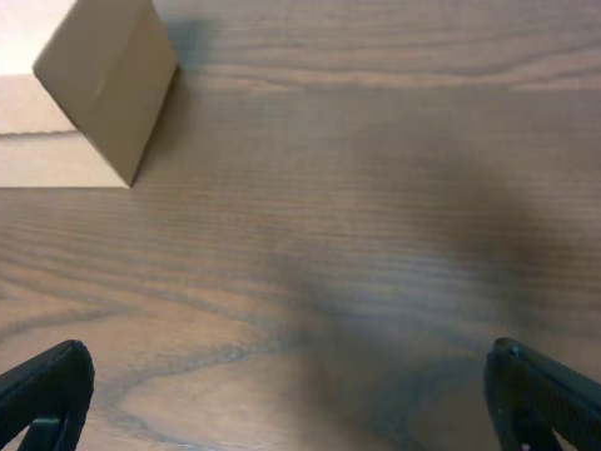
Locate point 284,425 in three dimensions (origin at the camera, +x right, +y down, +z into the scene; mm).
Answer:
(-7, 92, 187)

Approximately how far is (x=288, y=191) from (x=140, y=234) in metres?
0.097

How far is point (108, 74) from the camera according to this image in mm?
243

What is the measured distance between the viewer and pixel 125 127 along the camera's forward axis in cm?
26.4

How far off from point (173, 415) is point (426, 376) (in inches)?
4.81

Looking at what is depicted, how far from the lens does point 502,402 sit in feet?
0.296

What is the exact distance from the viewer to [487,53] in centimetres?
29.2

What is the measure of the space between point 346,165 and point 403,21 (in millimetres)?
149

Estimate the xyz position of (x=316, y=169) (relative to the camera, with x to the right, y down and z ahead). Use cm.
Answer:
(1.0, -3.5, 25.9)

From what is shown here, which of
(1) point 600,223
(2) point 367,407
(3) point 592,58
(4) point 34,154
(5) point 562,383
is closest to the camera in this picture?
(5) point 562,383

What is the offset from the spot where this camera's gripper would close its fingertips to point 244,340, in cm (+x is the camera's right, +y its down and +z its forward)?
(-2.5, 2.5, 11.5)

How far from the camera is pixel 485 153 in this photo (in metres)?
0.249

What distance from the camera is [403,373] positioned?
0.630ft

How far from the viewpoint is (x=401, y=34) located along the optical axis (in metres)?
0.315

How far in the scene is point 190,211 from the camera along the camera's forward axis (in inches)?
10.09

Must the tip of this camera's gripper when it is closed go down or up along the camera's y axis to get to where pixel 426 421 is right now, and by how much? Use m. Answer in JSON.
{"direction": "down", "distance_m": 0.052}

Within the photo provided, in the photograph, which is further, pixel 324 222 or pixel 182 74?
pixel 182 74

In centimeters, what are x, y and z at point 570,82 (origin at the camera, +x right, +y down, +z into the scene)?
(17.5, -9.3, 26.8)

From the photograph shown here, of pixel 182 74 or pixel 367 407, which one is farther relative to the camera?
pixel 182 74

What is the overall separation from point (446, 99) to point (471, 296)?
0.139 meters

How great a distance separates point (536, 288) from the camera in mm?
204

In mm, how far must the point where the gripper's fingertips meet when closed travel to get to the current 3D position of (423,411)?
116

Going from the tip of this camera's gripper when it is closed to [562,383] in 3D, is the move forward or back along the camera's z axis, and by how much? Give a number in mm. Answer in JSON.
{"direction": "back", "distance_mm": 23}

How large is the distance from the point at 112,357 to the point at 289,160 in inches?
6.16

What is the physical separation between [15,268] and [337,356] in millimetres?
210

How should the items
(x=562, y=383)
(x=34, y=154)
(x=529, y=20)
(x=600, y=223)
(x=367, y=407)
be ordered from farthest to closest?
(x=529, y=20), (x=34, y=154), (x=600, y=223), (x=367, y=407), (x=562, y=383)
